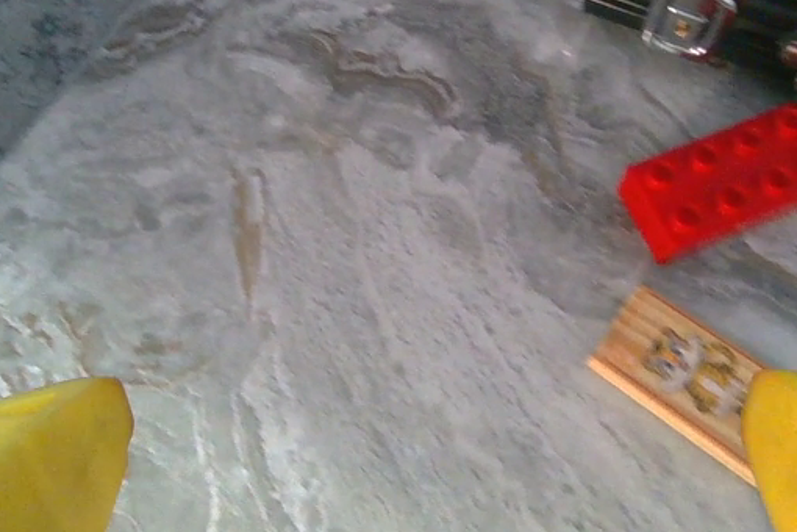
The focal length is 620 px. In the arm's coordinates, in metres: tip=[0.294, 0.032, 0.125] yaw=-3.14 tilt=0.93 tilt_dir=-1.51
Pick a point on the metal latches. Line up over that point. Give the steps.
Metal latches: pixel (685, 14)
Spot straight below the gripper: (457, 454)
Error right in the image ≈ 0.081 m
Error up in the image ≈ 0.132 m
Image right, in the arm's axes = (cos(yaw), sin(yaw)) = (cos(-3.14), sin(-3.14)) = (-1.000, -0.002)
Image up, in the arm's axes = (-sin(yaw), cos(yaw)) = (0.002, -1.000)
Move = error right · image right + error up · image up = 0.081 · (-1.000, -0.002) + 0.132 · (0.002, -1.000) = (-0.081, -0.132) m
Goal = tip + move = (0.294, 0.032) + (-0.081, -0.132) = (0.213, -0.100) m
Distance to move = √((-0.081)² + (-0.132)²) = 0.155 m
Lined up to begin with (within 0.02 m)? 0.155 ≥ 0.02, so no
